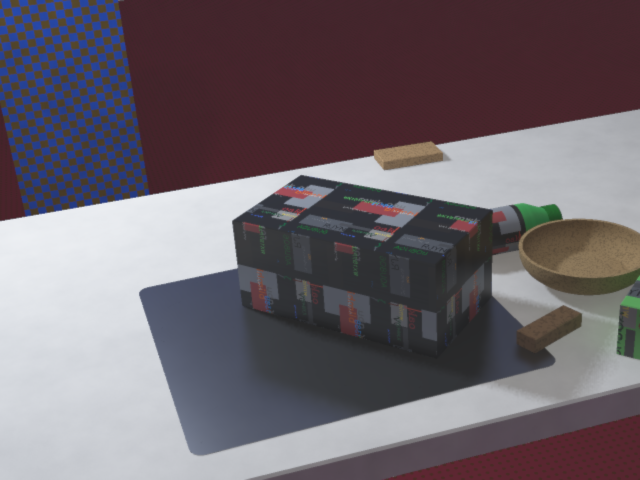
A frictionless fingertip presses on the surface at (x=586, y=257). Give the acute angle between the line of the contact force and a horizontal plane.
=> Roughly 90 degrees
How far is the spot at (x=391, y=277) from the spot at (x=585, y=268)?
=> Roughly 21.1 centimeters
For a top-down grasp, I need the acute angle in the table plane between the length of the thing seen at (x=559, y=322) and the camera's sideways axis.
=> Roughly 38 degrees
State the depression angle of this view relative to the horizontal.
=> Roughly 27 degrees
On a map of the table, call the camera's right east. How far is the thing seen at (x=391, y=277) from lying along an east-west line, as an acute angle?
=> Roughly 32 degrees
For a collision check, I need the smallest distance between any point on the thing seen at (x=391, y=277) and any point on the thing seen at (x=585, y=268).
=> Roughly 3.1 centimeters
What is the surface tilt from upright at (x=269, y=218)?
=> Roughly 90 degrees
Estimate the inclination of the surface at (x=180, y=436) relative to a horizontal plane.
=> Roughly 3 degrees
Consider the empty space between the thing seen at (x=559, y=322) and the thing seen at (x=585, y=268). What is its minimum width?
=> Roughly 1.9 centimeters
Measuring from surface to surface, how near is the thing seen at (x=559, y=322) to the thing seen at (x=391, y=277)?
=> Roughly 4.7 centimeters
